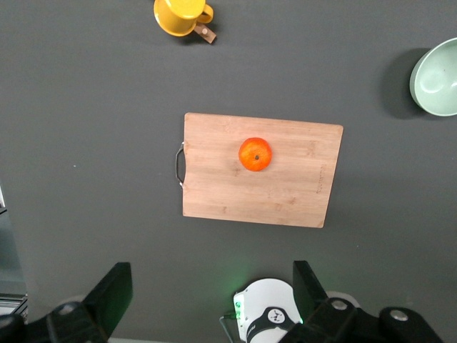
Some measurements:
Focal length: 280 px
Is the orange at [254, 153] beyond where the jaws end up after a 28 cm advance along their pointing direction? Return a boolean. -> true
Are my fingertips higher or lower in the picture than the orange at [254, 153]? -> lower
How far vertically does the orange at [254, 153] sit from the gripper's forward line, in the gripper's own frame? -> up by 6.9 cm
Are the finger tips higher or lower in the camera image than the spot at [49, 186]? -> lower
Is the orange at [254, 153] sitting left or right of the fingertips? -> right
